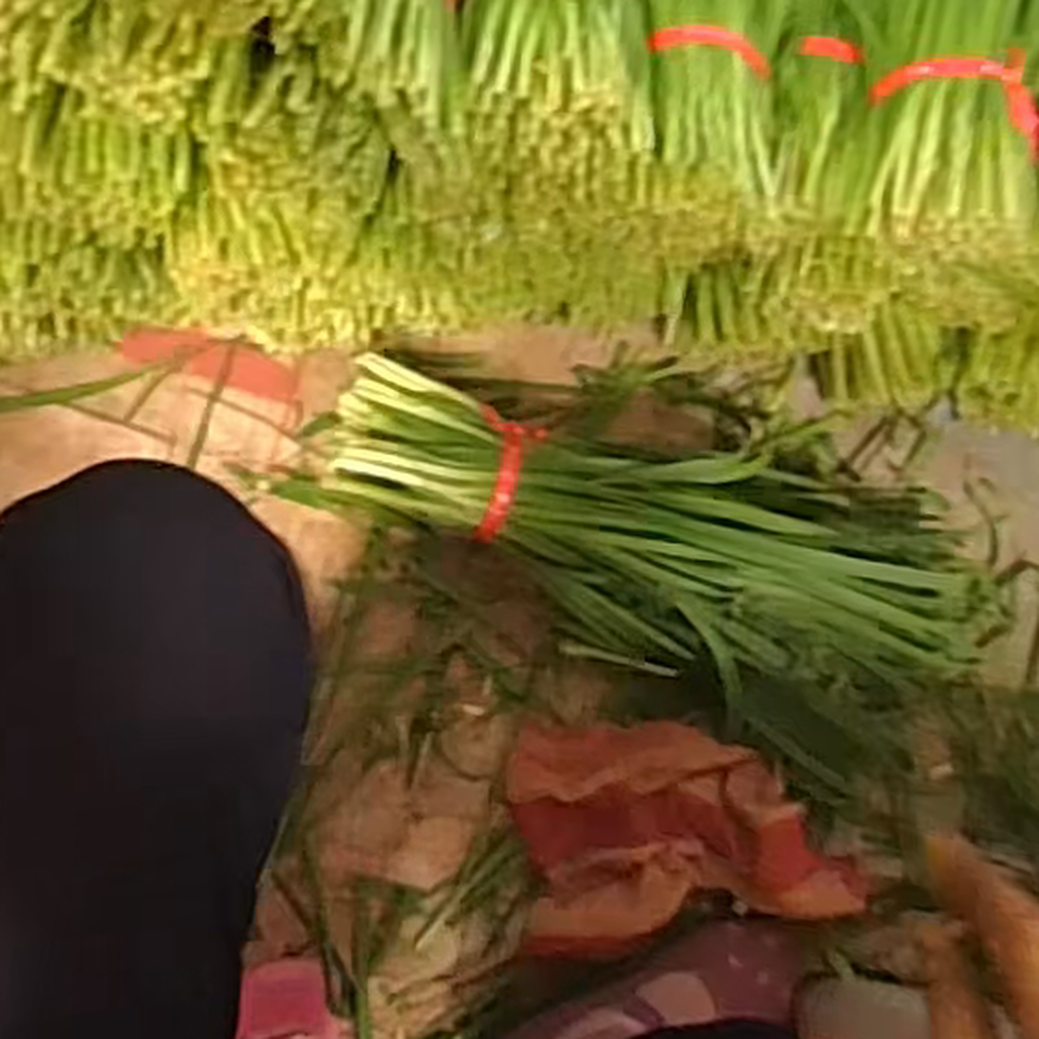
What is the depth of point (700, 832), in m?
0.815
